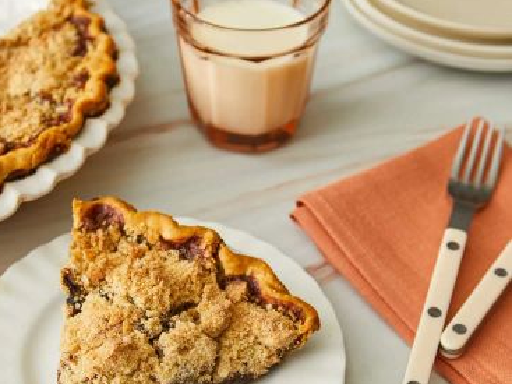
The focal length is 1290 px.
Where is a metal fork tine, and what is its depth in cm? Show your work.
Position in the image: (473, 151)
Edges: (465, 182), (483, 119)
Size in the image = √((483 − 465)² + (182 − 119)²) = 66 px
Physical size ≈ 3.7 cm
Depth = focal length × physical size ÷ size in the image = 1290 × 3.7 ÷ 66 = 72.3 cm
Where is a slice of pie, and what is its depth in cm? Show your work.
Position in the image: (161, 323)
Edges: (57, 379), (267, 267)
Size in the image = √((267 − 57)² + (379 − 267)²) = 238 px
Physical size ≈ 11.4 cm
Depth = focal length × physical size ÷ size in the image = 1290 × 11.4 ÷ 238 = 61.8 cm
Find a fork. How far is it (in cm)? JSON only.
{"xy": [452, 253], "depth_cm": 66.9}
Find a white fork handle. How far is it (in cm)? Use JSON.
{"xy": [431, 323], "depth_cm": 63.6}
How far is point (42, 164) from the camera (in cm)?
69.4
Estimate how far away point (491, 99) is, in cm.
80.3
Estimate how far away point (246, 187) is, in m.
0.75
